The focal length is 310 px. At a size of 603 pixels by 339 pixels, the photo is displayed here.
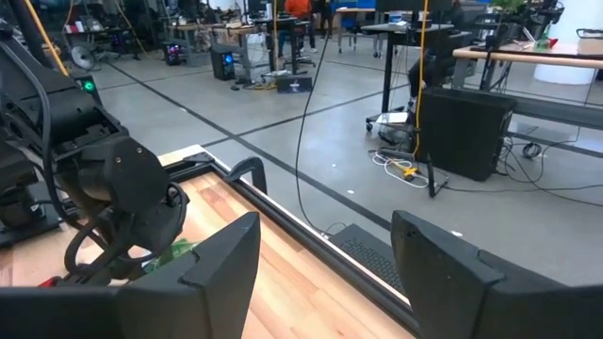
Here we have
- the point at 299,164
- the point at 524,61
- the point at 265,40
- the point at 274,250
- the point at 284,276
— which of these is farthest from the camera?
the point at 265,40

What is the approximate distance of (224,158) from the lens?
2771 millimetres

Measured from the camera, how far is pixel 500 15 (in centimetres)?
210.1

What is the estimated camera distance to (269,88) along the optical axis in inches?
188.77

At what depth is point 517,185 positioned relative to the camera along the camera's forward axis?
7.062 ft

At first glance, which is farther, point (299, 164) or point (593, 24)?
point (593, 24)

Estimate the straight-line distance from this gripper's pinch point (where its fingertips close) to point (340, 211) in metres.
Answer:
1.934

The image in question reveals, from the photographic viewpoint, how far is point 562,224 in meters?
1.776

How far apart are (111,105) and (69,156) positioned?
16.166 ft

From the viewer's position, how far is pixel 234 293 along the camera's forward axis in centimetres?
7.4

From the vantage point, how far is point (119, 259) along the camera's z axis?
0.353m

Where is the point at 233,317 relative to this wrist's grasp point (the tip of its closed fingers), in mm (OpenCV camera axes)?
(-27, 17, -35)

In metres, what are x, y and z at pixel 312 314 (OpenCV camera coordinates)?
(0.018, 0.188, 0.402)

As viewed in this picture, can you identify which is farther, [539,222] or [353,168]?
[353,168]

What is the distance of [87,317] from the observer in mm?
35

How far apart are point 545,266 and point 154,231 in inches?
73.82

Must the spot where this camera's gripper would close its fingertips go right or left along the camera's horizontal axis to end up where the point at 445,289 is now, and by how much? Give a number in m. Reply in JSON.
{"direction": "right", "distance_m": 0.026}

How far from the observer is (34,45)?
1122 mm

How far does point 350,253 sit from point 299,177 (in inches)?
67.17

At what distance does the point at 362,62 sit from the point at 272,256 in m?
6.195

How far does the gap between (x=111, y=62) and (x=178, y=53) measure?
1640 millimetres

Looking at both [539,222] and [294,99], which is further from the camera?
[294,99]

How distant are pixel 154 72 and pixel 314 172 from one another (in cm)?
530.8

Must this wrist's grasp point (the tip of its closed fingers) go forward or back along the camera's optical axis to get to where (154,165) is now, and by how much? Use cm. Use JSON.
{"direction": "forward", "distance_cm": 22.1}

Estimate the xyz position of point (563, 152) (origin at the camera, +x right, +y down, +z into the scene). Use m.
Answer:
(2.217, -0.164, 2.523)

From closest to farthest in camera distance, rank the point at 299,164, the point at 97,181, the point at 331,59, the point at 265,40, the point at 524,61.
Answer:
the point at 97,181, the point at 524,61, the point at 299,164, the point at 265,40, the point at 331,59

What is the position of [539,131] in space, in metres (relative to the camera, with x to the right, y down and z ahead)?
(1.834, -0.308, 2.300)
